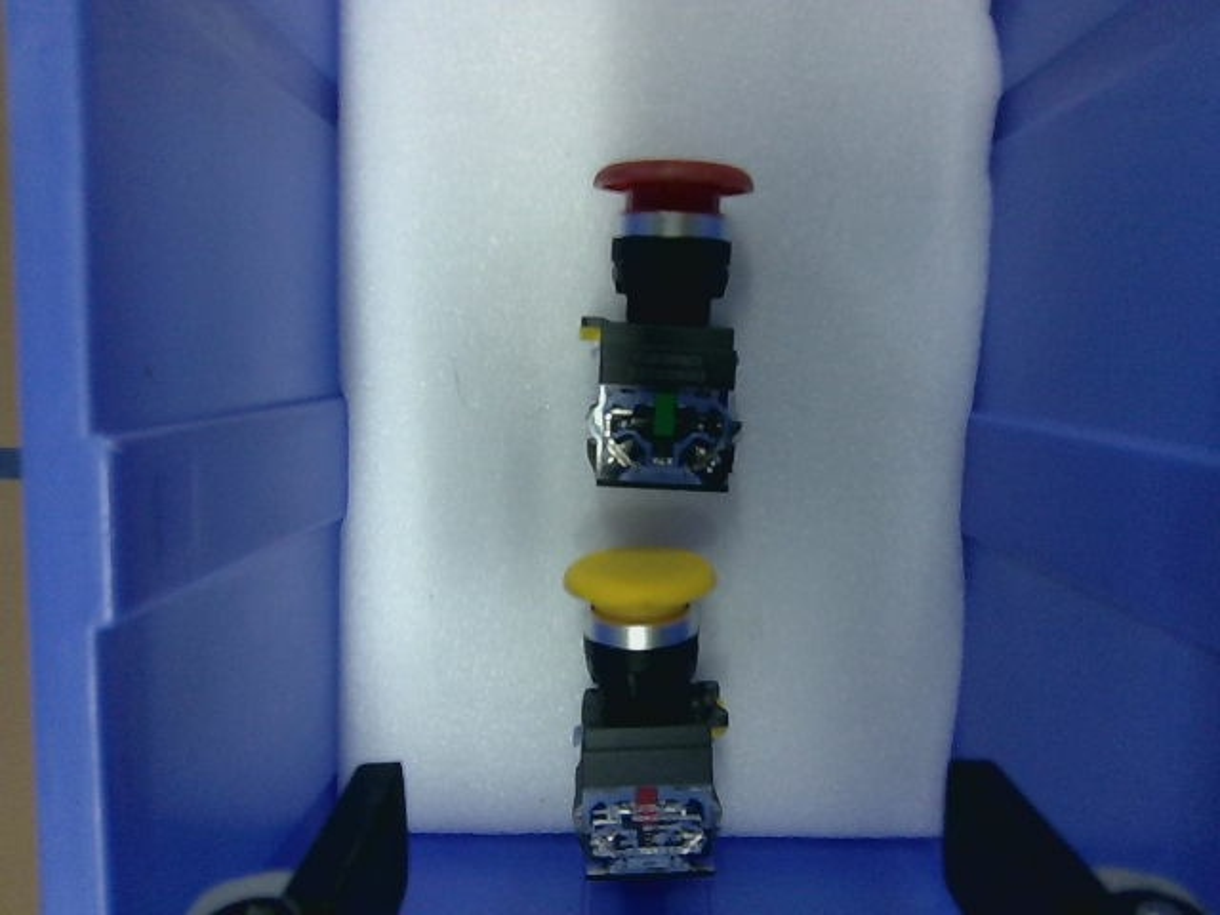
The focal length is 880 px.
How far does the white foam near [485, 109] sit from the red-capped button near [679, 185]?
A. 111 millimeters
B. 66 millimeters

B

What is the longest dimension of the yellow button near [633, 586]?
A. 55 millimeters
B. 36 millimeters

B

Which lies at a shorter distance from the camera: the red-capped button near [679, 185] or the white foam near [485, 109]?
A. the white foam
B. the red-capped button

B

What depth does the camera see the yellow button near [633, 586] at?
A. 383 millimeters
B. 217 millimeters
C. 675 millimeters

B

